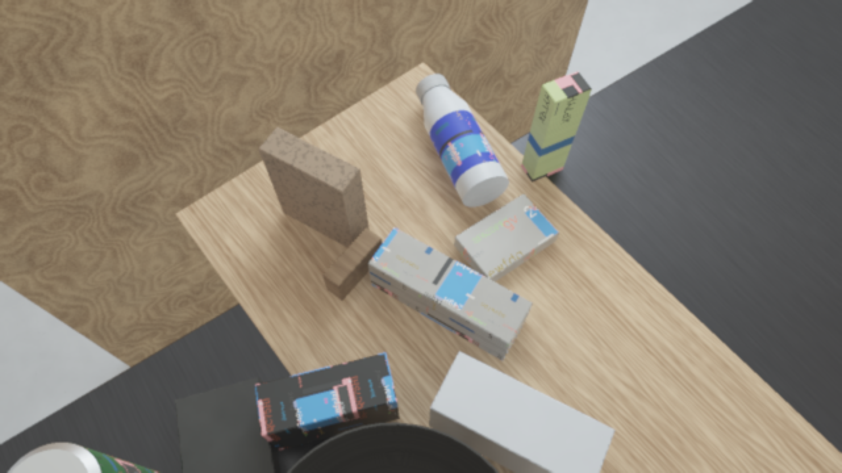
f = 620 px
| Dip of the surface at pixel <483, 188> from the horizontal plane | 89° |
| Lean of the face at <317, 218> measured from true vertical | 0° |
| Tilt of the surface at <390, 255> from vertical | 90° |
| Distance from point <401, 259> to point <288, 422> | 142 millimetres |
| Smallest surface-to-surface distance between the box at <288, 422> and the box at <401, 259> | 54 millimetres |
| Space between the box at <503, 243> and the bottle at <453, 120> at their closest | 12 millimetres |
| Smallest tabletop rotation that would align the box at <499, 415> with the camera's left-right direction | 28° |
